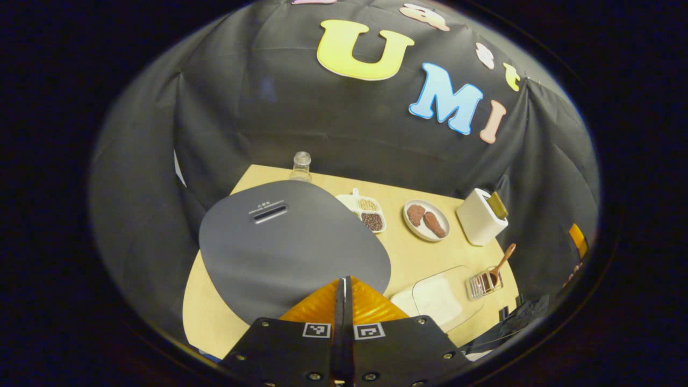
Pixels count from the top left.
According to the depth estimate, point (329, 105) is 52.4 centimetres from the camera.
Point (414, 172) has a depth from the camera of 79.7 centimetres.
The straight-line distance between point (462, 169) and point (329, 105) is 81.4 centimetres.
